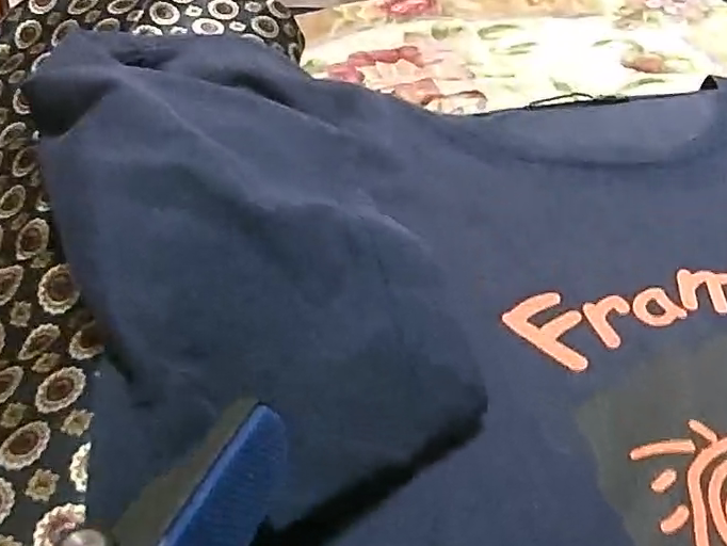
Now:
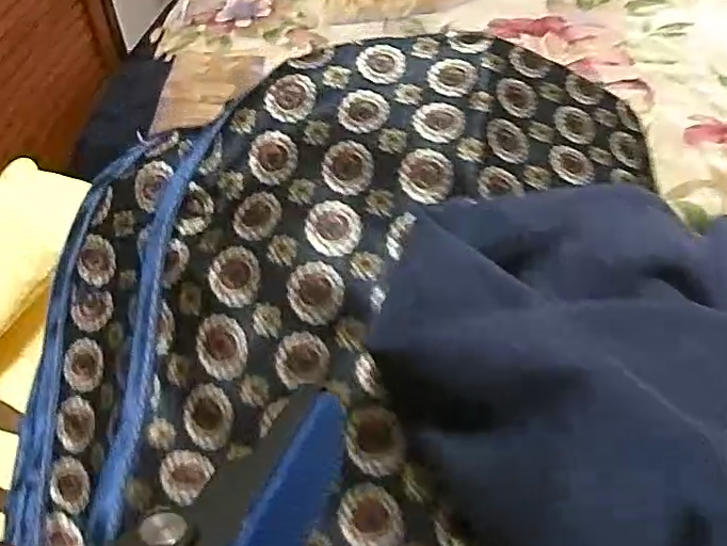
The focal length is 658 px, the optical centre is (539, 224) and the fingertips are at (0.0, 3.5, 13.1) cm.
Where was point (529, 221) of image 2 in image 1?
[151, 46]
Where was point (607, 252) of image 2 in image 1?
[198, 63]
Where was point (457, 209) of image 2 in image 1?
[106, 37]
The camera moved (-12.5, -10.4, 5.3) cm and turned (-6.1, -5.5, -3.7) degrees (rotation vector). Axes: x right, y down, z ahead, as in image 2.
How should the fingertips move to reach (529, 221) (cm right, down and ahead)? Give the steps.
Same point in image 1: (151, 46)
Lens distortion: too large to triangulate
Depth ≈ 17.4 cm
Right of the camera = (x - centre x) · depth / focal length = (529 - 539) · 17.4 / 658 = -0.3 cm
Down from the camera = (y - centre y) · depth / focal length = (221 - 224) · 17.4 / 658 = -0.1 cm
From the fingertips = (right, down, depth) - fingertips = (-0.3, -0.1, 17.4) - (0.0, 3.5, 13.1) = (-0.3, -3.6, 4.3) cm
If I closed now, would that point be between the fingertips? no
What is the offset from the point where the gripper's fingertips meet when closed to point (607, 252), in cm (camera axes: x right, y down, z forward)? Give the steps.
Same point in image 1: (198, 63)
Lens distortion: too large to triangulate
Depth ≈ 17.9 cm
Right of the camera = (x - centre x) · depth / focal length = (607 - 539) · 17.9 / 658 = 1.8 cm
Down from the camera = (y - centre y) · depth / focal length = (252 - 224) · 17.9 / 658 = 0.8 cm
From the fingertips = (right, down, depth) - fingertips = (1.8, 0.8, 17.9) - (0.0, 3.5, 13.1) = (1.8, -2.7, 4.8) cm
If I closed now, would that point be between the fingertips? no
